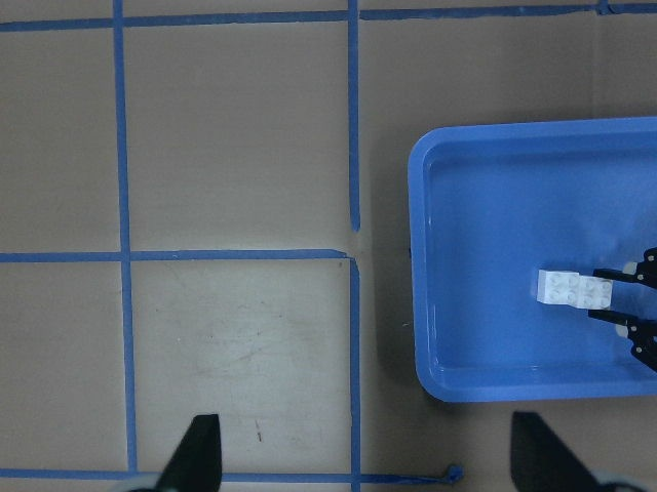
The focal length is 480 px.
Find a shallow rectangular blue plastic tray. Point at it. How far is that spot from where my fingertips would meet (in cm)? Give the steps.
Where the fingertips would meet: pixel (368, 418), depth ≈ 16.0 cm
Shallow rectangular blue plastic tray: pixel (511, 200), depth ≈ 48.0 cm
Ahead = object depth - fingertip depth = 48.0 - 16.0 = 32.0 cm
Right of the fingertips ≈ 17.0 cm
Down from the fingertips ≈ -10.6 cm
Distance = √(ahead² + right² + down²) = √(32.0² + 17.0² + (-10.6)²) = 37.8 cm
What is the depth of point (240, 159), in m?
0.491
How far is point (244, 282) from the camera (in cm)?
49.8
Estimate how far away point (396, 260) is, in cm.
49.1
